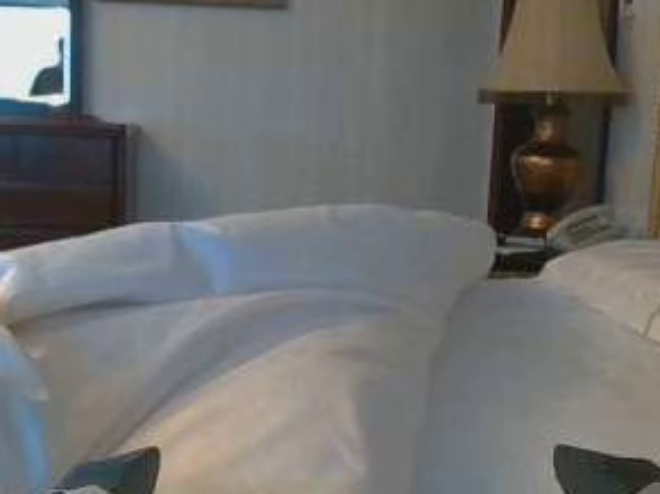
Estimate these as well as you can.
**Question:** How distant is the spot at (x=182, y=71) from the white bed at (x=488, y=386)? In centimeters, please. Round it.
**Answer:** Close to 284 centimeters.

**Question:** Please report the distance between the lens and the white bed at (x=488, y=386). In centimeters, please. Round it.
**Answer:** It's about 124 centimeters away.

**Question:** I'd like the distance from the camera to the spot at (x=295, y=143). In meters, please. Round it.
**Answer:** Estimated at 3.89 meters.

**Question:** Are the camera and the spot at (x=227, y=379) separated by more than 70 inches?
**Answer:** No

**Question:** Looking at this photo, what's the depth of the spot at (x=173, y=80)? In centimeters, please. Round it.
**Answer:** I'd say 379 centimeters.

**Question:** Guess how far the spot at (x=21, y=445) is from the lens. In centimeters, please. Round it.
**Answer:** That's 28 centimeters.

